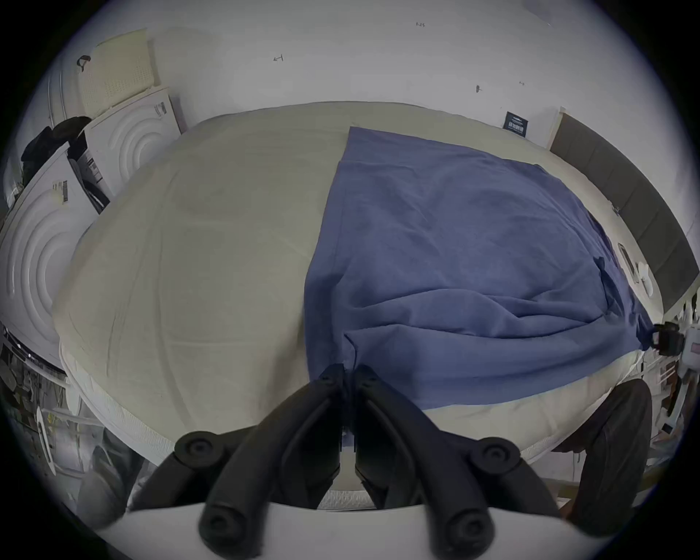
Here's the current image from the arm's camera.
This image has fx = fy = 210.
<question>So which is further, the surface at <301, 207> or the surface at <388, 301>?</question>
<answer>the surface at <301, 207></answer>
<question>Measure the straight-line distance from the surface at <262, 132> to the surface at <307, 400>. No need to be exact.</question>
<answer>22 inches</answer>
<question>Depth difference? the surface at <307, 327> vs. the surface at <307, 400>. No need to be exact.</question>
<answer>3 inches</answer>
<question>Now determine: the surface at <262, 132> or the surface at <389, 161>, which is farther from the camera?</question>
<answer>the surface at <262, 132></answer>
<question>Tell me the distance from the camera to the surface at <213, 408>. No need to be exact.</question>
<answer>4 inches</answer>
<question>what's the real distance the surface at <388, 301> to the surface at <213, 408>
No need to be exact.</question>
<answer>6 inches</answer>
